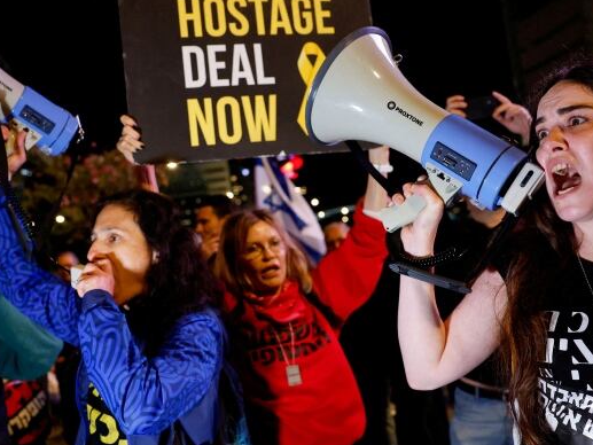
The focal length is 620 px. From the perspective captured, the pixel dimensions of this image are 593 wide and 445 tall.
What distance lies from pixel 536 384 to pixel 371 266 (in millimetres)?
1325

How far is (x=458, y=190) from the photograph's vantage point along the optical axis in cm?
153

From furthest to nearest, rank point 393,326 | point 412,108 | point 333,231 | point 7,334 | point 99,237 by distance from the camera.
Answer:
point 333,231, point 393,326, point 7,334, point 99,237, point 412,108

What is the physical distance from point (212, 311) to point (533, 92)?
1266 millimetres

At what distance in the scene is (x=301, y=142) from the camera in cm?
272

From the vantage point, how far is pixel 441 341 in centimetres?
171

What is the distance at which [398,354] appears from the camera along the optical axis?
498cm

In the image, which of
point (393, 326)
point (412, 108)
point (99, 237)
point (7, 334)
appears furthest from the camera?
point (393, 326)

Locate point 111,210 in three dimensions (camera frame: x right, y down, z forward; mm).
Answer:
(-664, -43, 2244)

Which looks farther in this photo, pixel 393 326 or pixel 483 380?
pixel 393 326

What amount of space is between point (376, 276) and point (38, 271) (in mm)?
1483

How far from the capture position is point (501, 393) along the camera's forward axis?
2.89 m

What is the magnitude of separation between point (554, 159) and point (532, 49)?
20.5 m

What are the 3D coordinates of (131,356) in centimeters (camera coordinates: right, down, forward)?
(-47, 38, 175)

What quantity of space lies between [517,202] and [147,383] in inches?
43.3

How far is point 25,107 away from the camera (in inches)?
86.4

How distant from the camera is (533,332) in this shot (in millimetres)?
1613

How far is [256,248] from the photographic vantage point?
3.12m

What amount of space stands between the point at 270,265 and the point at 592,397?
1798 mm

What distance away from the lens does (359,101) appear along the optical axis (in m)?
1.65

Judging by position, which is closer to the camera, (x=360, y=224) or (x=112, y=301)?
(x=112, y=301)

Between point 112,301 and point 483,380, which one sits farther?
point 483,380

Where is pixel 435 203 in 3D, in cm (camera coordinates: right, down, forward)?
(35, -5, 157)
